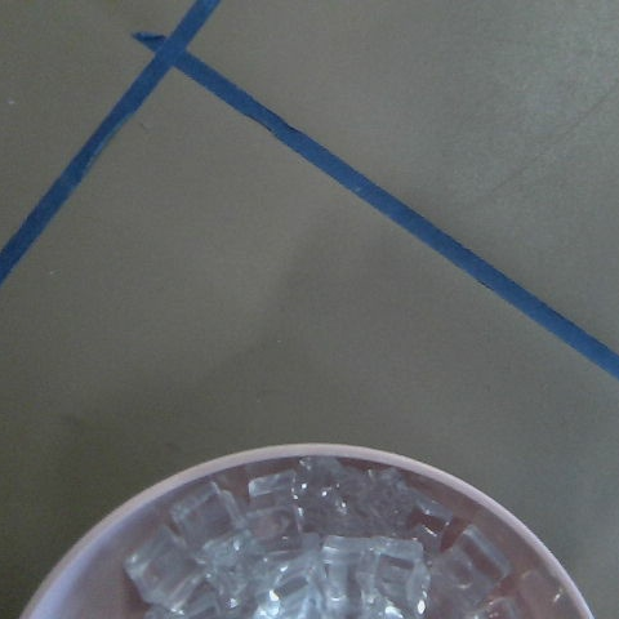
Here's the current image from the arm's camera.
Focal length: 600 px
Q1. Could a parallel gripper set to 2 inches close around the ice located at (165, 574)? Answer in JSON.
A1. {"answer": true}

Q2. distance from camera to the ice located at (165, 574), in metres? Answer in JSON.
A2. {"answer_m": 0.236}

